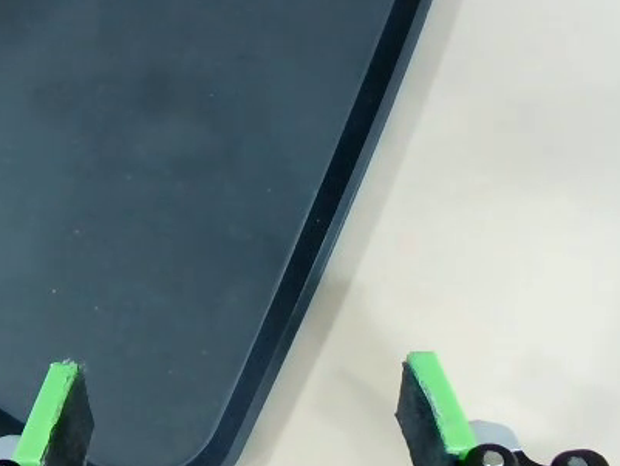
From this vantage point, how far off is point x=359, y=116 in centimetres? No need to be exact.
Answer:
22 centimeters.
camera to point x=323, y=397 distance pls
Report lengths in centimetres. No need to be exact.
Answer:
23 centimeters.
Depth of point x=305, y=186 from the viewer in centimetres? No need to be exact.
Answer:
22 centimeters.
